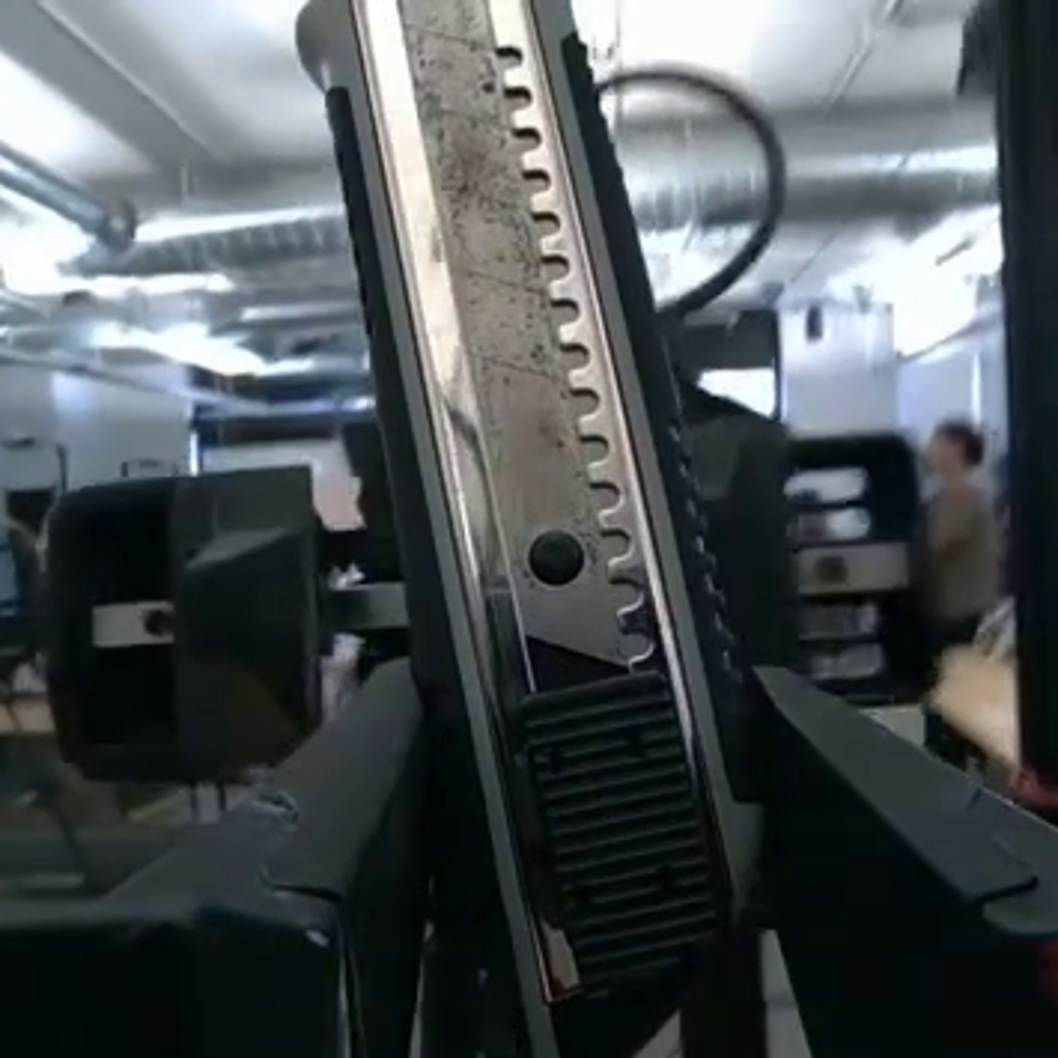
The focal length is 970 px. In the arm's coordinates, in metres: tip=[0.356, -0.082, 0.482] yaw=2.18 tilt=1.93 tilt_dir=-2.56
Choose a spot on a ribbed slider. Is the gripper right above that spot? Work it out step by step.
Ribbed slider: pixel (600, 821)
Where the gripper would land: (609, 714)
Error right in the picture ≈ -0.003 m
Error up in the picture ≈ -0.018 m
Picture right, in the arm's axes = (cos(yaw), sin(yaw)) = (cos(2.18), sin(2.18)) = (-0.572, 0.820)
Picture up, in the arm's axes = (-sin(yaw), cos(yaw)) = (-0.820, -0.572)
Move = error right · picture right + error up · picture up = -0.003 · (-0.572, 0.820) + (-0.018) · (-0.820, -0.572) = (0.016, 0.008) m
Target = tip + move = (0.356, -0.082) + (0.016, 0.008) = (0.372, -0.074) m
Distance to move = √(0.016² + 0.008²) = 0.018 m
Lined up (within 0.02 m)? 0.018 < 0.02, so yes
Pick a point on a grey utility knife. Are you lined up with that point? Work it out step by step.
Grey utility knife: pixel (508, 448)
Where the gripper would land: (609, 714)
Error right in the picture ≈ -0.009 m
Error up in the picture ≈ -0.015 m, ignoring height (the point only appears above the landing spot because of the viewpoint)
Picture right, in the arm's axes = (cos(yaw), sin(yaw)) = (cos(2.18), sin(2.18)) = (-0.572, 0.820)
Picture up, in the arm's axes = (-sin(yaw), cos(yaw)) = (-0.820, -0.572)
Move = error right · picture right + error up · picture up = -0.009 · (-0.572, 0.820) + (-0.015) · (-0.820, -0.572) = (0.017, 0.001) m
Target = tip + move = (0.356, -0.082) + (0.017, 0.001) = (0.373, -0.081) m
Distance to move = √(0.017² + 0.001²) = 0.017 m
Lined up (within 0.02 m)? 0.017 < 0.02, so yes
